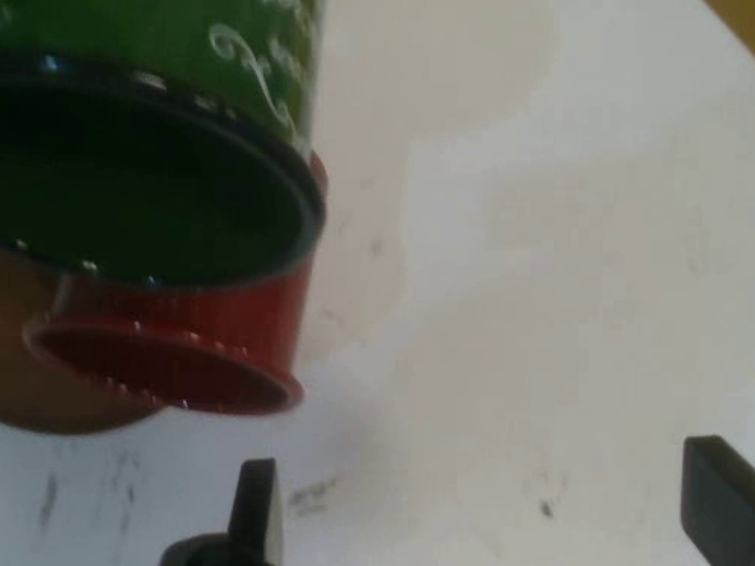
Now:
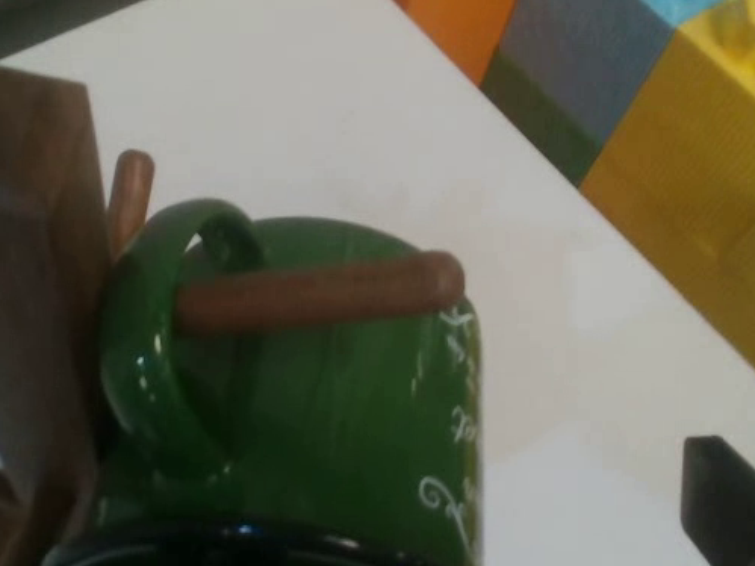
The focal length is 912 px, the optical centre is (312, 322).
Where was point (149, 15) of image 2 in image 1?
out of view
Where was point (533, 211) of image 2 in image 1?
out of view
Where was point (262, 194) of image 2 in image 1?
out of view
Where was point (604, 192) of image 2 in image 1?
out of view
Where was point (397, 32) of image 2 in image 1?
out of view
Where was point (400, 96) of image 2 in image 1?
out of view
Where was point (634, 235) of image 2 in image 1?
out of view
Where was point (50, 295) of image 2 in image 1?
out of view
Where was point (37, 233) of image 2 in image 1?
out of view
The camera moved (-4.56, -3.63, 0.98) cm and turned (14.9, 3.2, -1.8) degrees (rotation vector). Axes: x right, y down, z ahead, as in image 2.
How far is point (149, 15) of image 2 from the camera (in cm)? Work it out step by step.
Same point in image 1: out of view, so can't triangulate
Depth by eye ≈ 55.9 cm
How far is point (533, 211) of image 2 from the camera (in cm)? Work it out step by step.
Same point in image 1: out of view, so can't triangulate
Depth by eye ≈ 52.5 cm
